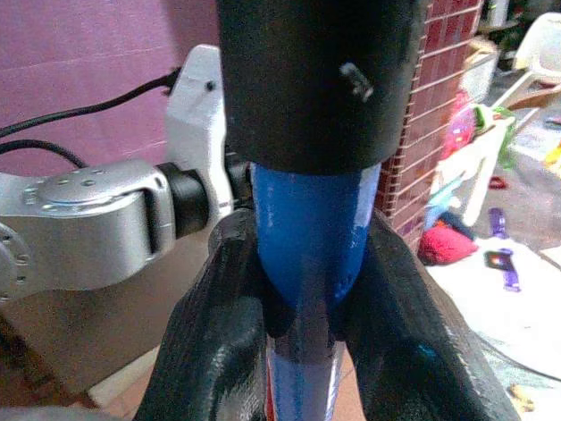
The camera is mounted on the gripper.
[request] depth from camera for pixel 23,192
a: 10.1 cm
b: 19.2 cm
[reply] b: 19.2 cm
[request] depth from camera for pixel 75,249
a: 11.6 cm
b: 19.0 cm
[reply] b: 19.0 cm
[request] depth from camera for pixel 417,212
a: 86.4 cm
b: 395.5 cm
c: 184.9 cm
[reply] a: 86.4 cm
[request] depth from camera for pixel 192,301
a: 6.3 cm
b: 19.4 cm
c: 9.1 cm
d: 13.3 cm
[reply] a: 6.3 cm
